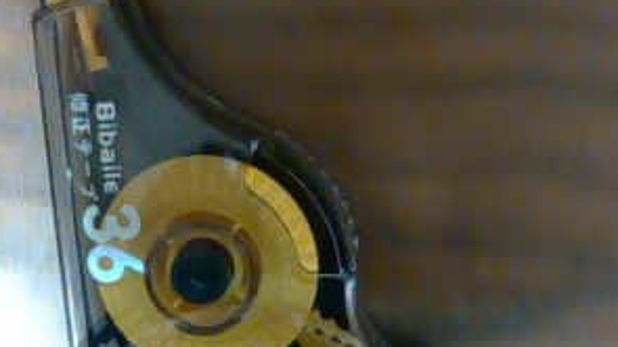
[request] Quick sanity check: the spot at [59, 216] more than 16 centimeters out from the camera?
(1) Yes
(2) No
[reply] 2
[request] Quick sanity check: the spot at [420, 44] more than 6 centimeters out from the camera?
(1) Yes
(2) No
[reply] 1
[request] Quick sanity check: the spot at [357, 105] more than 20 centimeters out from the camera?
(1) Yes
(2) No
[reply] 2
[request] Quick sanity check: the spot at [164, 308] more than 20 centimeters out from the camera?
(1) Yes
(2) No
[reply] 2
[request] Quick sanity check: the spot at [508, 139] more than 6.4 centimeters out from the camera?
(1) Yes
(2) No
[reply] 1
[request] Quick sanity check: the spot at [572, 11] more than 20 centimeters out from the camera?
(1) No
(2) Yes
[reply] 1
